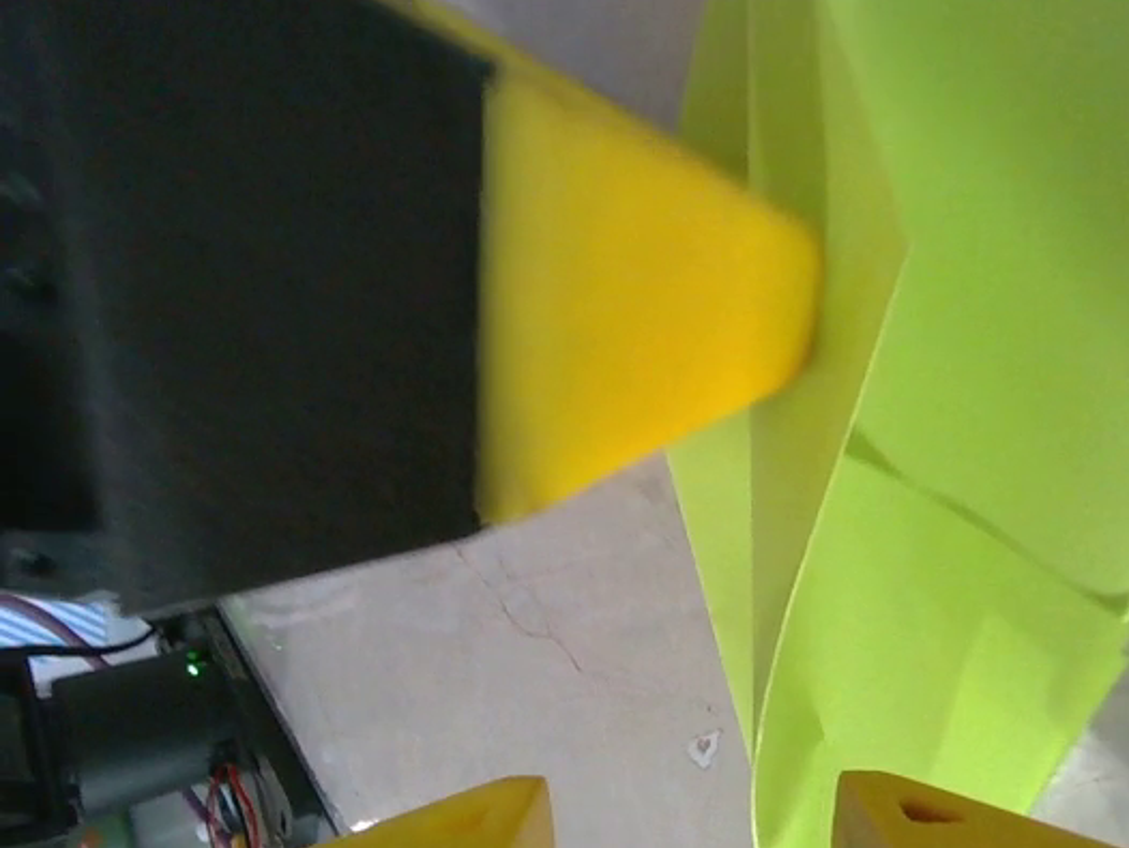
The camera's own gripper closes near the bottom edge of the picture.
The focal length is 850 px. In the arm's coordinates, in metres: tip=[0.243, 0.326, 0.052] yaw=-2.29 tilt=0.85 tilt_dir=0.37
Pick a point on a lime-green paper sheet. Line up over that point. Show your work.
Lime-green paper sheet: pixel (1084, 200)
Spot straight below the gripper: (894, 723)
Gap right in the picture ≈ 0.026 m
Gap up in the picture ≈ 0.068 m
Picture right, in the arm's axes = (cos(yaw), sin(yaw)) = (cos(-2.29), sin(-2.29)) = (-0.659, -0.752)
Picture up, in the arm's axes = (-sin(yaw), cos(yaw)) = (0.752, -0.659)
Move = gap right * picture right + gap up * picture up = 0.026 * (-0.659, -0.752) + 0.068 * (0.752, -0.659) = (0.034, -0.064) m
Target = tip + move = (0.243, 0.326) + (0.034, -0.064) = (0.277, 0.262) m
Length of the move = sqrt(0.034^2 + (-0.064)^2) = 0.072 m
Already lined up (within 0.02 m)? 0.072 >= 0.02, so no
